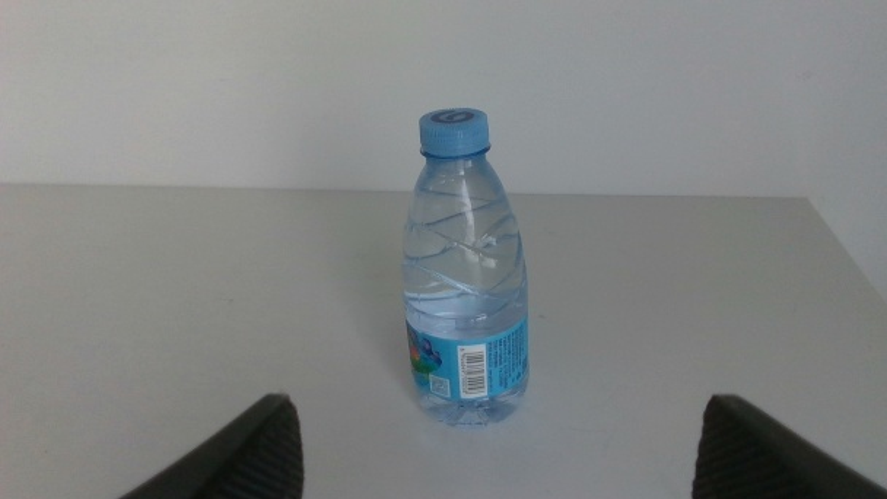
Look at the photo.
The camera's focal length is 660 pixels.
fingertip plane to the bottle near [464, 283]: 19.5 cm
